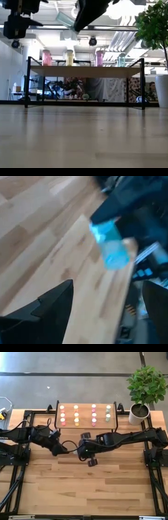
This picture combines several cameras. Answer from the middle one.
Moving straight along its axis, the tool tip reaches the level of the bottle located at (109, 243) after 9 centimeters.
